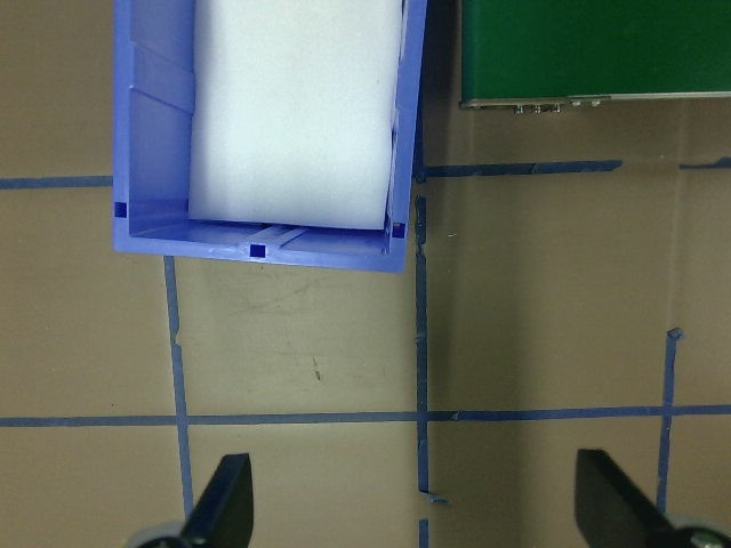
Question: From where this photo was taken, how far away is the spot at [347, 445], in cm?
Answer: 53.5 cm.

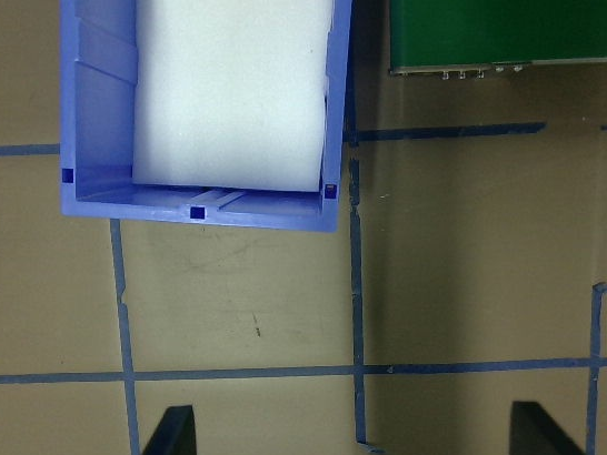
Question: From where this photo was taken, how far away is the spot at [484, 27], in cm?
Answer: 40.9 cm.

